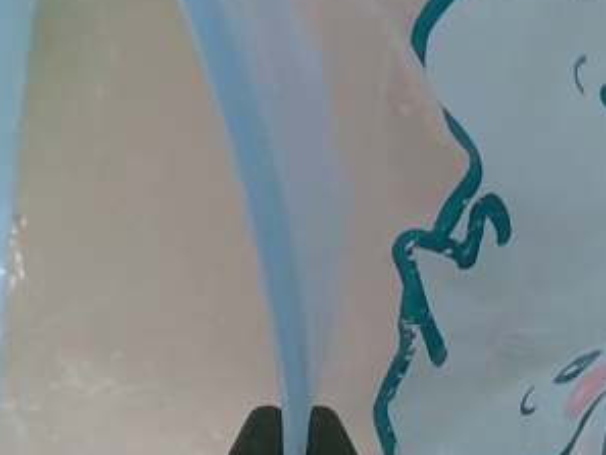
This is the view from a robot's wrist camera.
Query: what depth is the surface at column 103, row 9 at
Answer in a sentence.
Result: The surface at column 103, row 9 is at a depth of 12.2 inches.
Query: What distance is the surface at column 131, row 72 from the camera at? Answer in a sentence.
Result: The depth of the surface at column 131, row 72 is 12.2 inches.
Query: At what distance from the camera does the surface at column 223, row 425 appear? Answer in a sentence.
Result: In this image, the depth of the surface at column 223, row 425 is roughly 11.9 inches.
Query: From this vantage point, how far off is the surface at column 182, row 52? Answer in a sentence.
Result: The camera is separated from the surface at column 182, row 52 by 12.1 inches.
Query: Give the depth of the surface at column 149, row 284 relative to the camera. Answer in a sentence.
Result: From the look of it, the surface at column 149, row 284 is 12.1 inches from the camera.
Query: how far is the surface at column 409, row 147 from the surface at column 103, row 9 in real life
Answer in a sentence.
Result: The vector from the surface at column 103, row 9 to the surface at column 409, row 147 has a length of 5.2 inches.
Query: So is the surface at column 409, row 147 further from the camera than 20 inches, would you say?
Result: no
